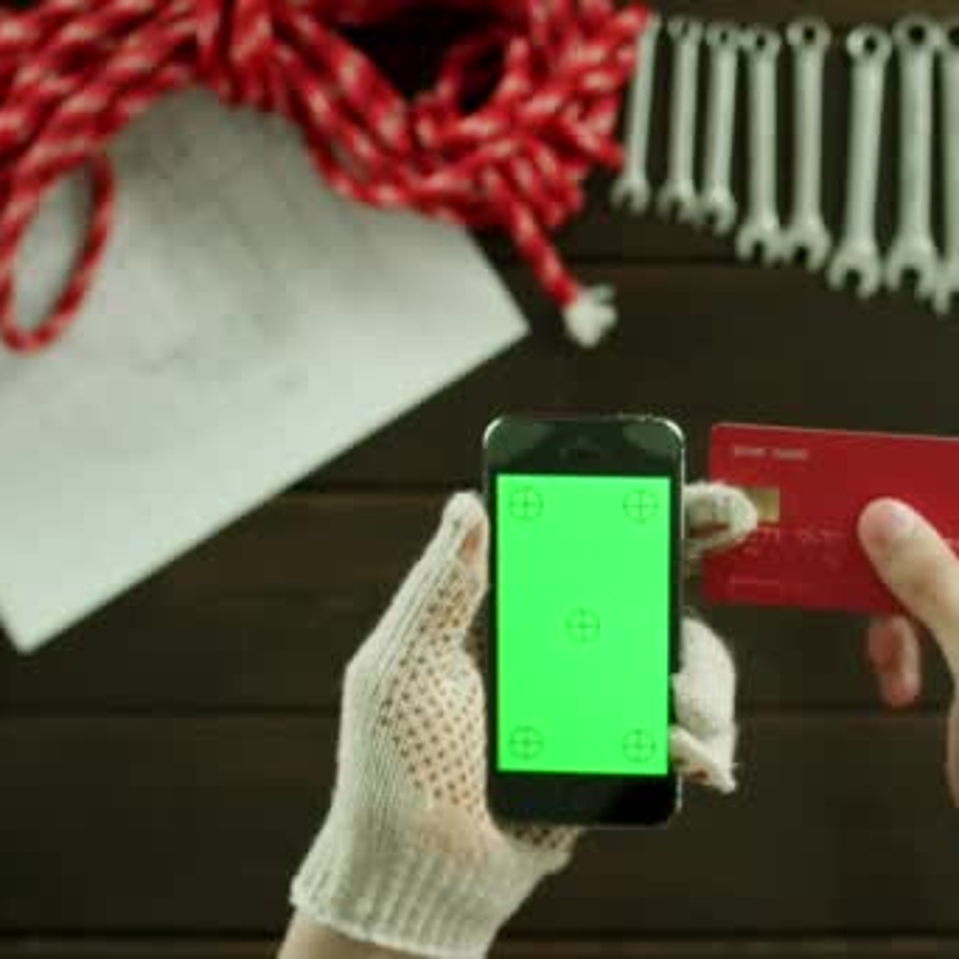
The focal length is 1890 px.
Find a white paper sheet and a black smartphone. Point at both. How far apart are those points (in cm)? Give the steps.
White paper sheet: pixel (192, 363), depth ~ 68.8 cm
Black smartphone: pixel (584, 618), depth ~ 56.2 cm
Gap across the image ~ 16.5 cm
Depth gap = 68.8 - 56.2 = 12.6 cm
Straight-line distance = sqrt(gap across the image**2 + depth gap**2) = sqrt(16.5**2 + 12.6**2) = 20.8 cm
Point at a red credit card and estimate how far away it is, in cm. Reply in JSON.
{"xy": [834, 503], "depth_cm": 55.6}
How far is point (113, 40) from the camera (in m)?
0.656
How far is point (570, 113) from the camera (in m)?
0.654
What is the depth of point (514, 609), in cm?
56.0
